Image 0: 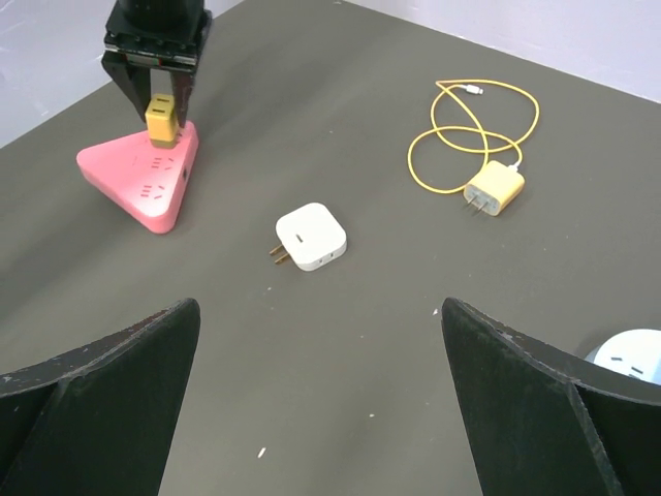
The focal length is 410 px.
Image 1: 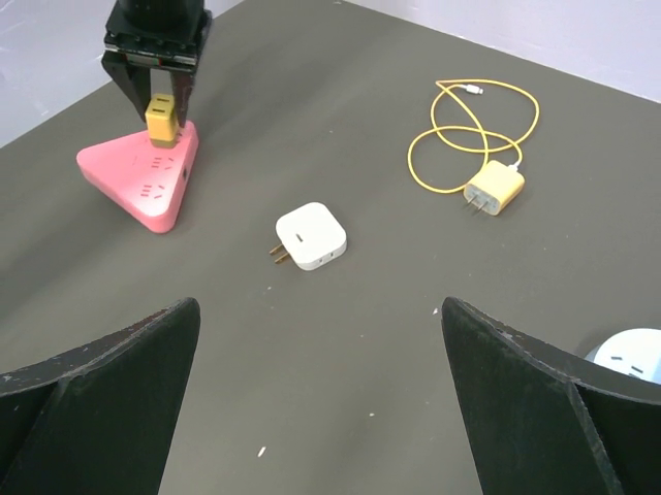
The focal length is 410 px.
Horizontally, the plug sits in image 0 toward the right.
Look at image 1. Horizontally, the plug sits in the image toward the right.
